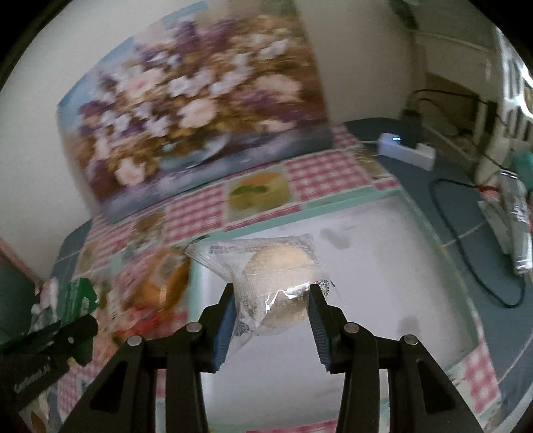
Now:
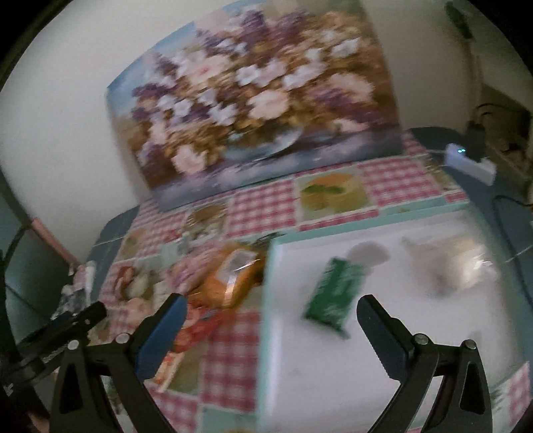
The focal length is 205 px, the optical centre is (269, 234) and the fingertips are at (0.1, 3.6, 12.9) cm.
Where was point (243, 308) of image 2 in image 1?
[177, 308]
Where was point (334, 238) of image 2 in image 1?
[255, 236]
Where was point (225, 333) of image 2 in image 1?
[166, 331]
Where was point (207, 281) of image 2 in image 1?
[144, 285]
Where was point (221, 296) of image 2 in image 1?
[156, 297]
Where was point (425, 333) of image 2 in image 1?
[355, 321]
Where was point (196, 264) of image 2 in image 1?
[137, 271]
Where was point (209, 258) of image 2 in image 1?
[147, 264]
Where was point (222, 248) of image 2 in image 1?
[157, 254]
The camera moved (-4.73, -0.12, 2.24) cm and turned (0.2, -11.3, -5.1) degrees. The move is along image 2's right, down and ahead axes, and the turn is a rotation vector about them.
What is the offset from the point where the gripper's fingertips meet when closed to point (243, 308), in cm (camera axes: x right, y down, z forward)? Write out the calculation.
Same point in image 1: (177, 308)
Lens distortion: too large to triangulate
Depth ~ 24.2 cm
Right of the camera ~ -3.3 cm
Down from the camera ~ 9.2 cm
Offset = (right, down, depth) - fingertips = (-3.3, 9.2, 24.2) - (0.1, 3.6, 12.9) = (-3.4, 5.6, 11.3) cm
Would closing now pinch that exact spot? no
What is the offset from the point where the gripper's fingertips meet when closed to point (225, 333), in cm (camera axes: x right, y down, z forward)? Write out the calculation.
Same point in image 1: (166, 331)
Lens distortion: too large to triangulate
Depth ~ 22.7 cm
Right of the camera ~ -5.4 cm
Down from the camera ~ 12.1 cm
Offset = (right, down, depth) - fingertips = (-5.4, 12.1, 22.7) - (0.1, 3.6, 12.9) = (-5.5, 8.5, 9.8) cm
Would closing now pinch that exact spot? no
